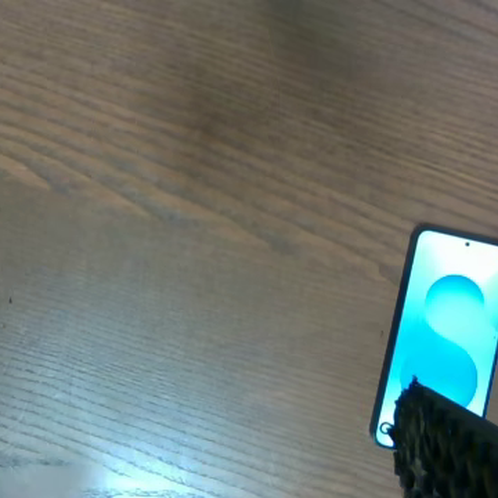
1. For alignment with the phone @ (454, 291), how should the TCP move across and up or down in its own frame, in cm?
right by 19 centimetres and down by 9 centimetres
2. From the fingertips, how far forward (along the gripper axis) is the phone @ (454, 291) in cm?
about 20 centimetres
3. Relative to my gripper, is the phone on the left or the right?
right
